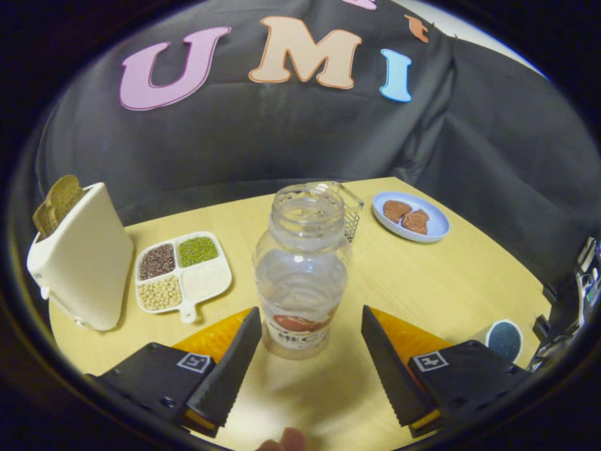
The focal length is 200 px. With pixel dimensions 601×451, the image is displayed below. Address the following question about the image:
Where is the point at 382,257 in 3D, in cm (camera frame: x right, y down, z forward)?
(14.7, 6.6, 34.5)

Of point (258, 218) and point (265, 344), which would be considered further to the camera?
point (258, 218)

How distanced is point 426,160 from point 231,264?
3.086 feet

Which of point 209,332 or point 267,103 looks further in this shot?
point 267,103

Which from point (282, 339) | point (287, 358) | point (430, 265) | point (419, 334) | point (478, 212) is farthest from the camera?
point (478, 212)

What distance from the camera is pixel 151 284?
0.722 feet

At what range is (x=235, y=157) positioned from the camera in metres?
0.50

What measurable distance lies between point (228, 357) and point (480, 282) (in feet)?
1.41

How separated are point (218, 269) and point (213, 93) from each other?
452mm

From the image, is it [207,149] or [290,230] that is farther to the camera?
[207,149]

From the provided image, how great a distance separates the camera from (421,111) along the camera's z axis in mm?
618

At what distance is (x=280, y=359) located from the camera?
7.19 inches

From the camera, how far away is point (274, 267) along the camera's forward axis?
0.11 metres

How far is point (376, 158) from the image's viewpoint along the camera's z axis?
2.291ft

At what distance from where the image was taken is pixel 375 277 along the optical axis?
0.30 meters

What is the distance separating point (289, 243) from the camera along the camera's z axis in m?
0.10

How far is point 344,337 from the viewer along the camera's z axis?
210 mm

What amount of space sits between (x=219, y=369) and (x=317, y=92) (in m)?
0.65

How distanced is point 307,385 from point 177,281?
21.8 cm

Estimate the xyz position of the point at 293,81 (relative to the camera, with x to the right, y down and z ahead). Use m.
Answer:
(-0.029, -0.440, 0.414)

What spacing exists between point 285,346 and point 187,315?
12.5cm

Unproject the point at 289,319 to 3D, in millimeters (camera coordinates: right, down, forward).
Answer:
(-8, 71, 123)

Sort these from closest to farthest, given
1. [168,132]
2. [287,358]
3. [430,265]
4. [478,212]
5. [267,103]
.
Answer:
[287,358], [430,265], [168,132], [267,103], [478,212]
